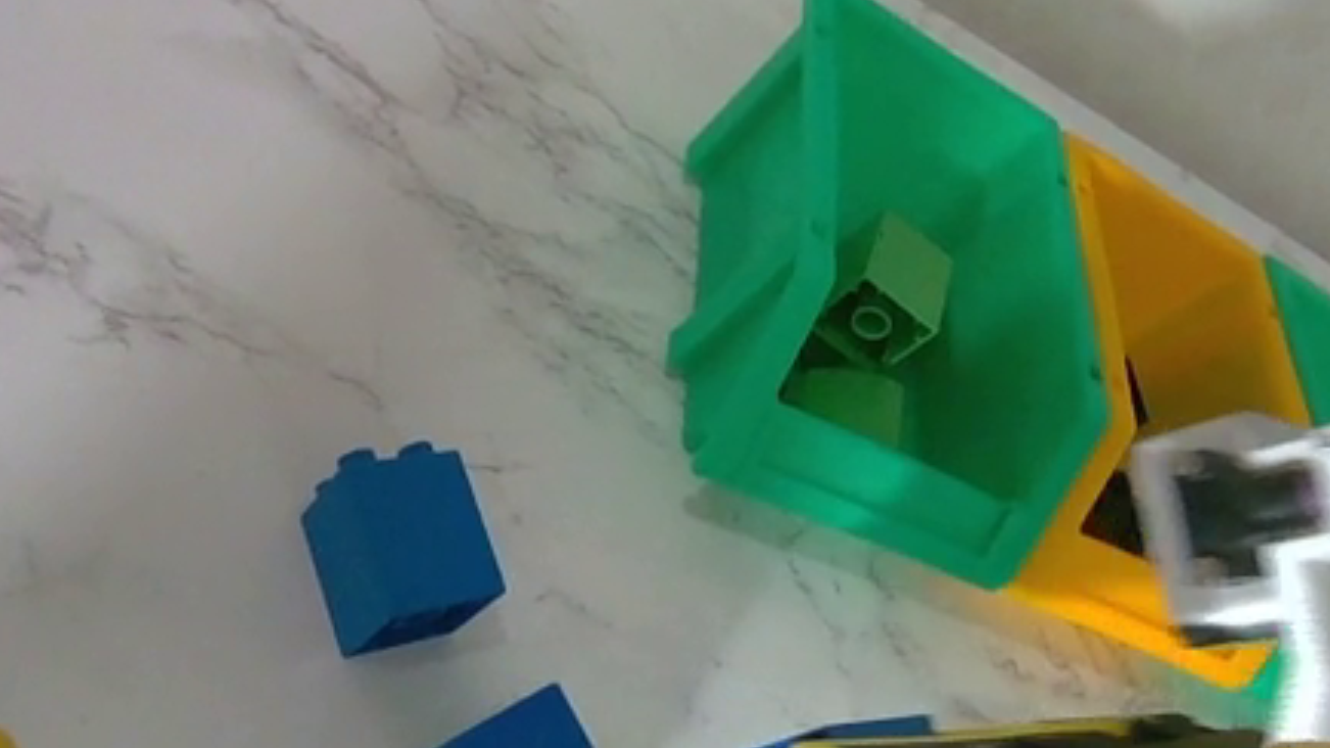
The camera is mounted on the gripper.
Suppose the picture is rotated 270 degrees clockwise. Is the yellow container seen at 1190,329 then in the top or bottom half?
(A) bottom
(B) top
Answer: B
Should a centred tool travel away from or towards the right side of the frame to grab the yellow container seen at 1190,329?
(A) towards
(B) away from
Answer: A
